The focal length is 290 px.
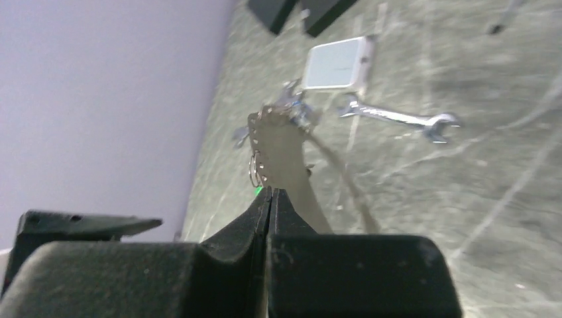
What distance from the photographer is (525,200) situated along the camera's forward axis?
243mm

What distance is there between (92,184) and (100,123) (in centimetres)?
14.4

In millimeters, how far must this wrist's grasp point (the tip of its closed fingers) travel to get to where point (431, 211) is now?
223

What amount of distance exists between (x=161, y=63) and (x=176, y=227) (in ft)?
1.454

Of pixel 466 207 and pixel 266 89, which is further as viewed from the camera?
pixel 266 89

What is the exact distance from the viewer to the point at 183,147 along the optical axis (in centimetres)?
78.8

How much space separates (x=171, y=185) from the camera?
78.4 centimetres

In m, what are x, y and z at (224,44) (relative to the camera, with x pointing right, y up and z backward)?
(-0.174, 0.321, -0.814)

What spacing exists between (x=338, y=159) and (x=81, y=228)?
31.3cm

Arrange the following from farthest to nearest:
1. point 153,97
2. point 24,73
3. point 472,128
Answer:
point 153,97 → point 24,73 → point 472,128

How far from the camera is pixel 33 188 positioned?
0.605 m

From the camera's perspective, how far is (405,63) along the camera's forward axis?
354 mm

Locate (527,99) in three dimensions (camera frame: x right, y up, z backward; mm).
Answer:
(216, 52, -254)

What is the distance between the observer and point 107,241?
11.68 inches

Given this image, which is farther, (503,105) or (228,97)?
(228,97)

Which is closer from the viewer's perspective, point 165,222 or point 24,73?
point 24,73

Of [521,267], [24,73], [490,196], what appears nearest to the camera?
[521,267]

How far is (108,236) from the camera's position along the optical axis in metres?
0.296

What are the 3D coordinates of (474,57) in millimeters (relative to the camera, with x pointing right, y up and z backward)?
(194, 103, -293)

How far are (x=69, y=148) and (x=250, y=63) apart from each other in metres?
0.447

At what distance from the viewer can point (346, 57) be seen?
15.79 inches

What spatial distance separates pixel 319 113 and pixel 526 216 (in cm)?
29.0

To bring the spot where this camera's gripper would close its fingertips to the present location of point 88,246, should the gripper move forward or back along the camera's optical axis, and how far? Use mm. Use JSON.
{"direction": "back", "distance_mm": 115}

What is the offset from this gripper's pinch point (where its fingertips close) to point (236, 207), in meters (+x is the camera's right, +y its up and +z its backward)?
(-0.098, -0.085, -0.450)

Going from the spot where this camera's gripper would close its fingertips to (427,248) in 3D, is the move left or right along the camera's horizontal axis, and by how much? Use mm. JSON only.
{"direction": "right", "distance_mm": 22}

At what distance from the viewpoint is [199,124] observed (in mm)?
807

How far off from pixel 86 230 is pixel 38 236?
4.0 centimetres
